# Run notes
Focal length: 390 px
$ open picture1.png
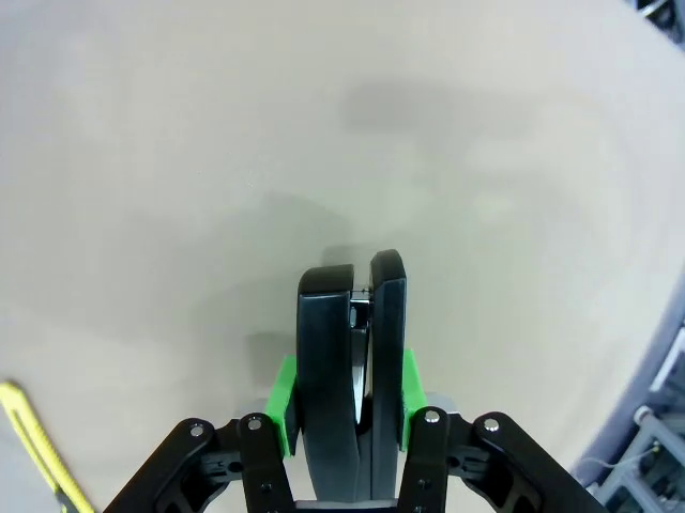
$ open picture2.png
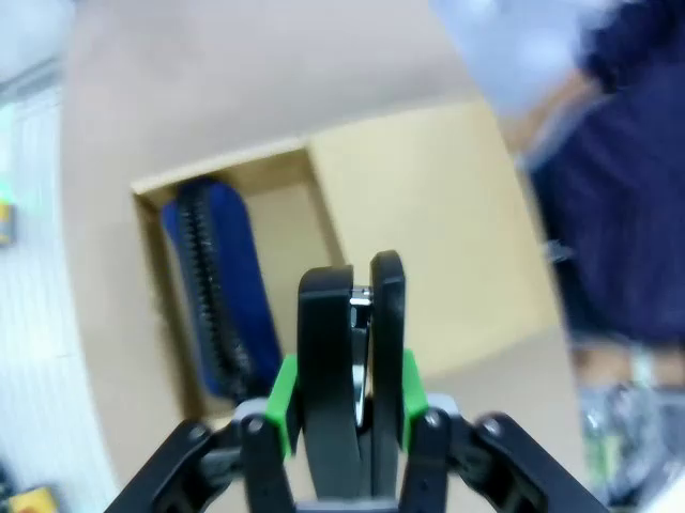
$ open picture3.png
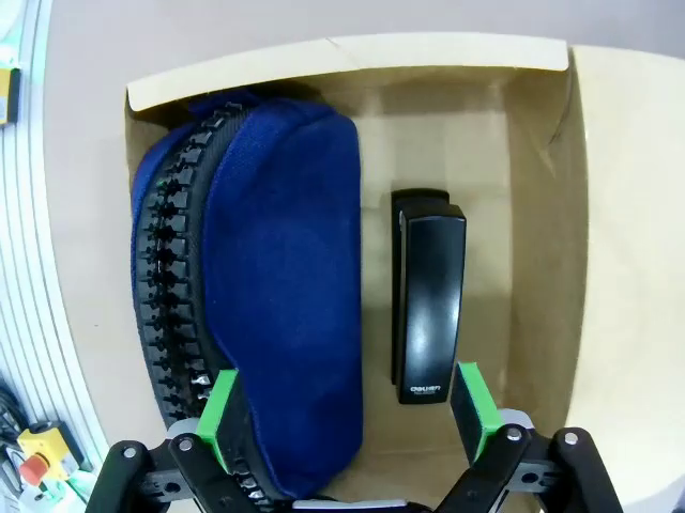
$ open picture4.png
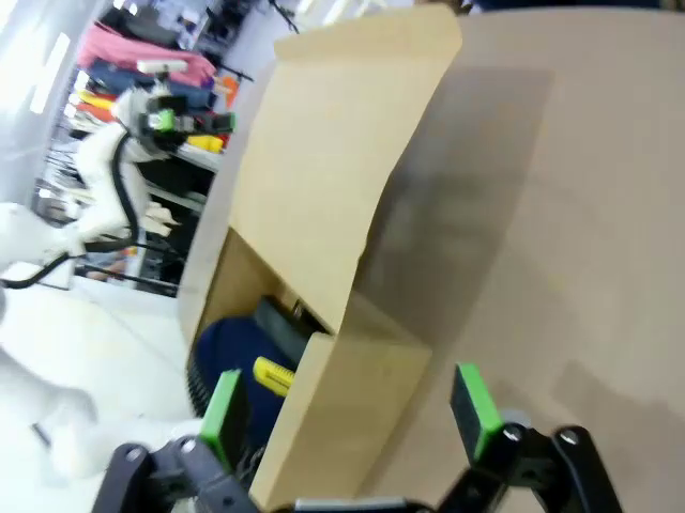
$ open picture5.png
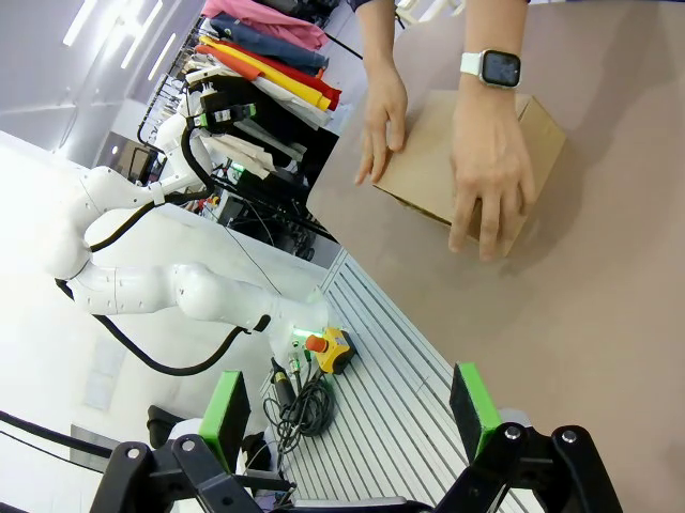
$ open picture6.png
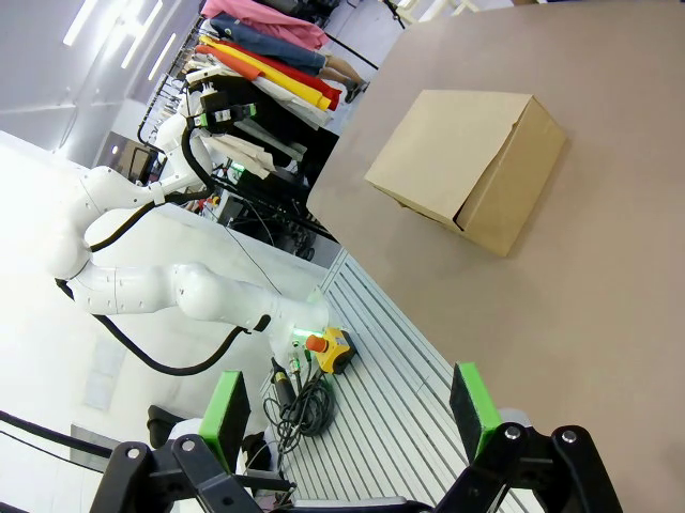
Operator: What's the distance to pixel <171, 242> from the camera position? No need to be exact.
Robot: 1.84 m
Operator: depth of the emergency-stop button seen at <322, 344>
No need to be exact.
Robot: 0.85 m
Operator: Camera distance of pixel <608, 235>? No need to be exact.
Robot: 0.34 m
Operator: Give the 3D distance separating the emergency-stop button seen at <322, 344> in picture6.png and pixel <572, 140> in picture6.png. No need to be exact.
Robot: 0.65 m
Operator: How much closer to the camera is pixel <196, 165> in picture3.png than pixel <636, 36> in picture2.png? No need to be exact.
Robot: 0.20 m
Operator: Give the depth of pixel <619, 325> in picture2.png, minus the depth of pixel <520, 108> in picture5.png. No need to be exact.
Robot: 0.07 m
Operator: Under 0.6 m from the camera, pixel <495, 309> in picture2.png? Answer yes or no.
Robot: yes
